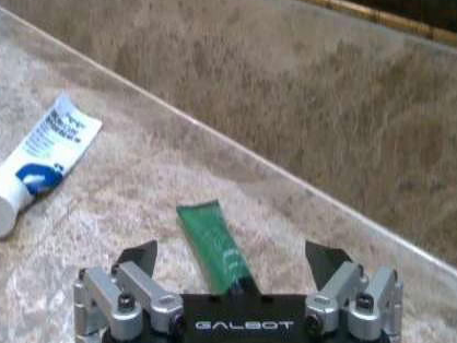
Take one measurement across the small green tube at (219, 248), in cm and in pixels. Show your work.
True size ≈ 2.8 cm
Edges: (198, 259), (234, 242)
Size in pixels = √((234 − 198)² + (259 − 242)²) = 40 px
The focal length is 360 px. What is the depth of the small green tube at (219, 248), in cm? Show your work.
Depth = focal length × true size ÷ size in pixels = 360 × 2.8 ÷ 40 = 25.2 cm
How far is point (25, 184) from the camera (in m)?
0.280
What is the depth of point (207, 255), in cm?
25.2
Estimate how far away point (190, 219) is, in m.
0.281
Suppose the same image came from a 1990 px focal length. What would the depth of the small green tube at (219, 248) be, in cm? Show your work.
Depth = focal length × true size ÷ size in pixels = 1990 × 2.8 ÷ 40 = 139.3 cm
